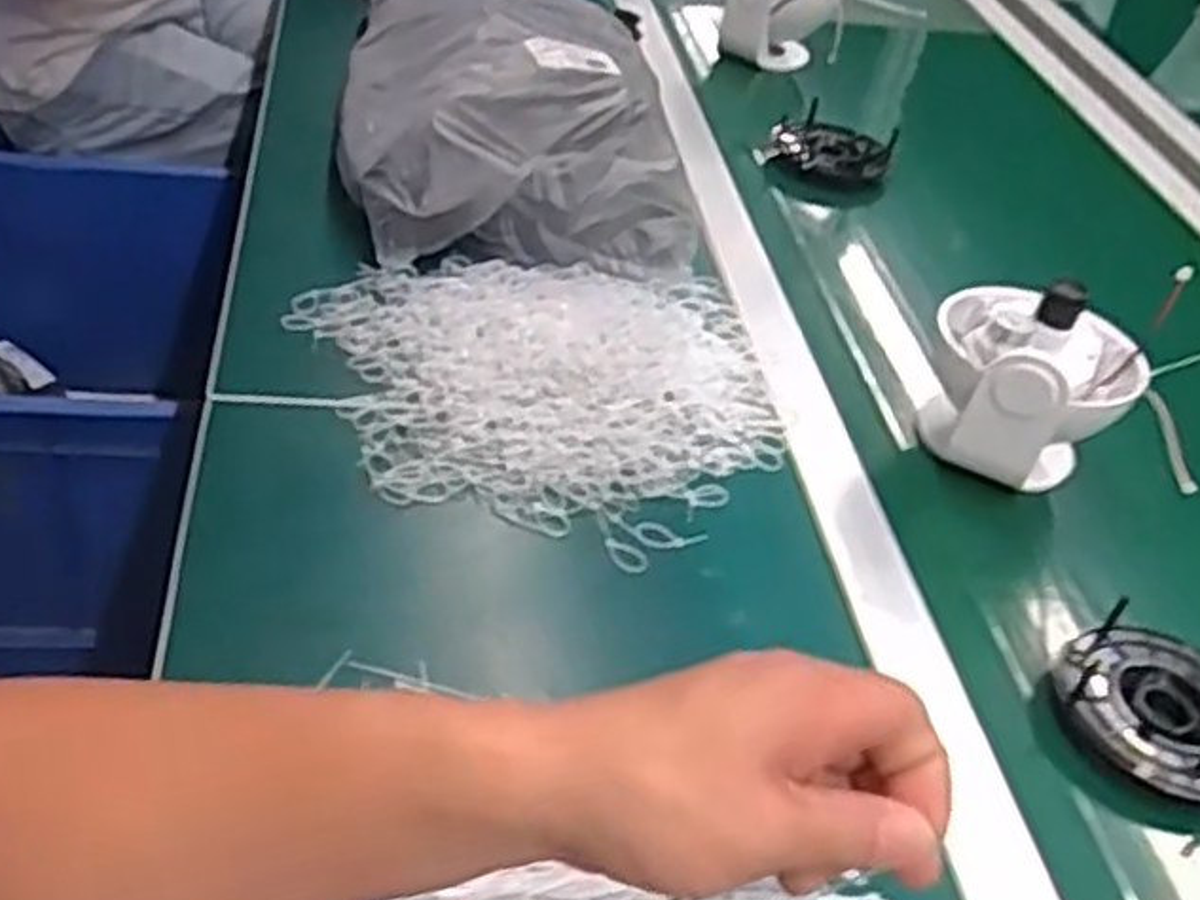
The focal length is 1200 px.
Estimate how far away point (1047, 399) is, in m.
0.667
